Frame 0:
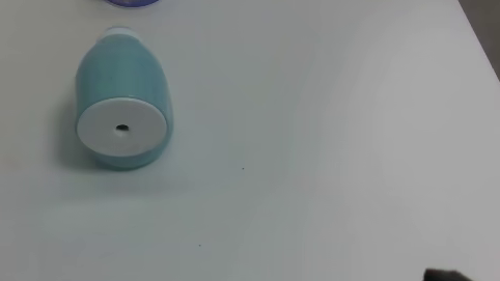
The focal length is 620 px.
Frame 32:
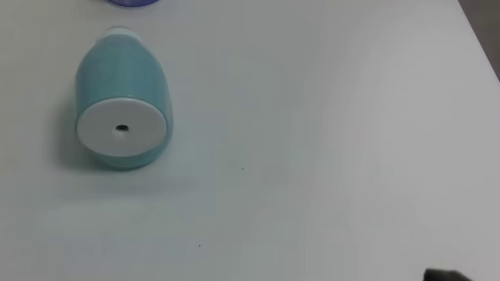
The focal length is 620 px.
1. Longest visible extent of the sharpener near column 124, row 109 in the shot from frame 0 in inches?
Roughly 4.0 in.
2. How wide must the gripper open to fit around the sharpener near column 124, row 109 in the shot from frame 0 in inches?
Roughly 2.4 in.
